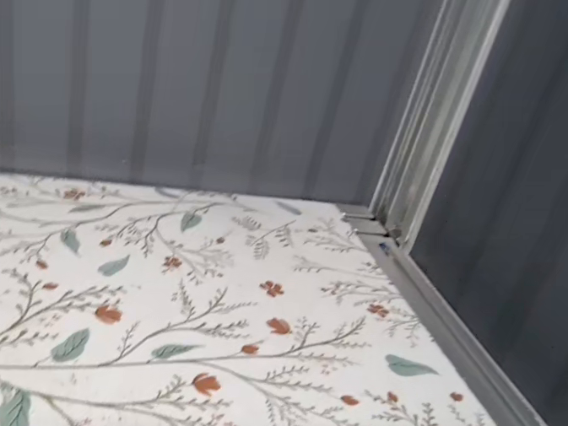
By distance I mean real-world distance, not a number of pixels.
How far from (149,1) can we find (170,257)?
7.76 inches

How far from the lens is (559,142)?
17.34 inches

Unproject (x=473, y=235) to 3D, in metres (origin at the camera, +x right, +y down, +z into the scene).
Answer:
(0.155, 0.022, 0.512)

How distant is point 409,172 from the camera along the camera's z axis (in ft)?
1.871

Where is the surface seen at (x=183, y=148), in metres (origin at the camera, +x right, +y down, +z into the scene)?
(-0.095, -0.053, 0.520)

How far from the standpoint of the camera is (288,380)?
313 mm

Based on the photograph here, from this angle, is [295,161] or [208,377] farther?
[295,161]

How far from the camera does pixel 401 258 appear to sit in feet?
1.721

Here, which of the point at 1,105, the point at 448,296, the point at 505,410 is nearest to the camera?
the point at 505,410

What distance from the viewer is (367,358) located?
0.349 m

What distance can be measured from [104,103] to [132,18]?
0.068 meters

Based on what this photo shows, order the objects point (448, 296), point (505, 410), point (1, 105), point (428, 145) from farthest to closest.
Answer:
1. point (428, 145)
2. point (448, 296)
3. point (1, 105)
4. point (505, 410)

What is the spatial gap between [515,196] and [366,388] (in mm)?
220

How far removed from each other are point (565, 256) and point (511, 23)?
0.604 ft

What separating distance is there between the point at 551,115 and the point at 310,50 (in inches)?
7.54

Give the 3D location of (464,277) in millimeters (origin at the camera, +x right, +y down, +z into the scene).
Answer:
(151, 55, 516)

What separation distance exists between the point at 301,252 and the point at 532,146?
18.4 centimetres

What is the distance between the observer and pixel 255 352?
327 millimetres

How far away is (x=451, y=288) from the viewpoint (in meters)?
0.528

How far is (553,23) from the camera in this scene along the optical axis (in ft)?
1.516

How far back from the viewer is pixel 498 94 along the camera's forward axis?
50.7 cm

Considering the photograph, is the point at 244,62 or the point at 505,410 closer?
the point at 505,410

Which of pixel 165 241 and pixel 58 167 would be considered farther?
pixel 58 167
